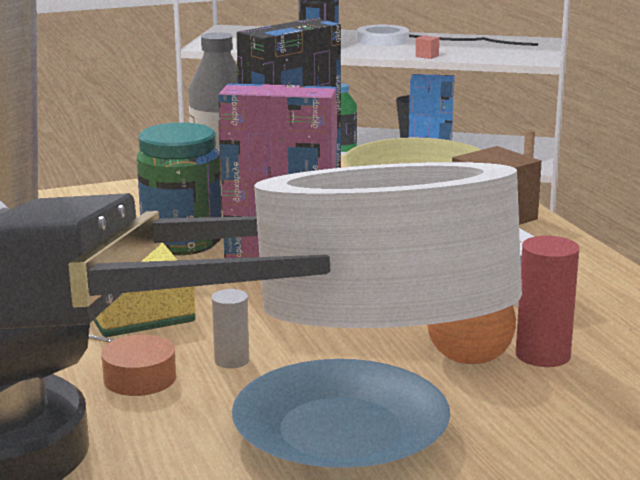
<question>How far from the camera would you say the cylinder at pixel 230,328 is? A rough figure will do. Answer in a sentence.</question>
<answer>The z-distance from the camera to the cylinder at pixel 230,328 is 866 millimetres.</answer>
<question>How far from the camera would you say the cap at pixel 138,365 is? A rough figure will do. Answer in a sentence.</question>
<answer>The z-distance from the camera to the cap at pixel 138,365 is 834 millimetres.</answer>
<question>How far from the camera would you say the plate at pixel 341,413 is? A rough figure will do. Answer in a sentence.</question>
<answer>The z-distance from the camera to the plate at pixel 341,413 is 808 millimetres.</answer>
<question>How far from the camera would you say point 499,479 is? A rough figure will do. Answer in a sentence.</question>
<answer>The z-distance from the camera to point 499,479 is 741 millimetres.</answer>
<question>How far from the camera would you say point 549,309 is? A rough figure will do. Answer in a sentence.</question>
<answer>The z-distance from the camera to point 549,309 is 860 millimetres.</answer>
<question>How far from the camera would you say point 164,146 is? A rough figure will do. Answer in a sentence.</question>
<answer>The z-distance from the camera to point 164,146 is 1039 millimetres.</answer>
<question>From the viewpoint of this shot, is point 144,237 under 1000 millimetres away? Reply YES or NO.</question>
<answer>YES</answer>
